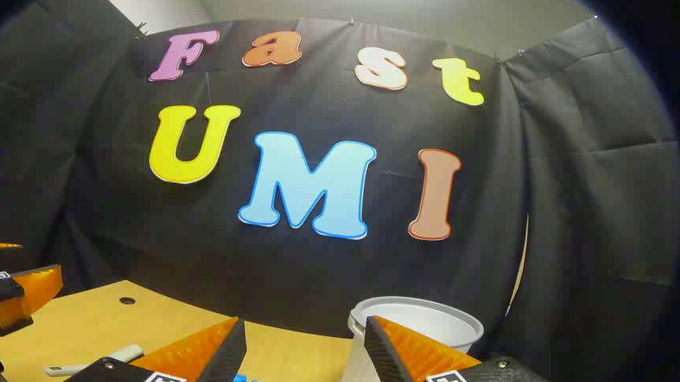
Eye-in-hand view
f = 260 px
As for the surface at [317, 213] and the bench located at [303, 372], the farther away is the surface at [317, 213].
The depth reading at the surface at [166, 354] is 6.8 centimetres.
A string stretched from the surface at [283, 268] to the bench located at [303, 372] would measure 35.1 centimetres.
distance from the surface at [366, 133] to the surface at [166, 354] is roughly 79.7 centimetres
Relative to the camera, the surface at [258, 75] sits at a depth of 80.8 centimetres.
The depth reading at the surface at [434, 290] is 71.2 centimetres.
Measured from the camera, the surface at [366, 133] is 79.3 centimetres away.
